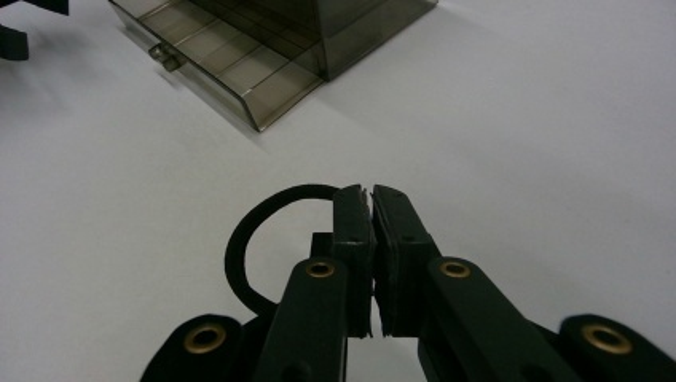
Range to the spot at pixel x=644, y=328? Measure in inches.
6 inches.
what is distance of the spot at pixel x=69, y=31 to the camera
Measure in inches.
14 inches.
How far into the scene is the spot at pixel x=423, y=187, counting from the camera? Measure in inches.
8 inches.
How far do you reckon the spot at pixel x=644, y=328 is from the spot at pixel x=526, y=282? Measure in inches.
2 inches.
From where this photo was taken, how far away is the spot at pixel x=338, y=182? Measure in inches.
8 inches.
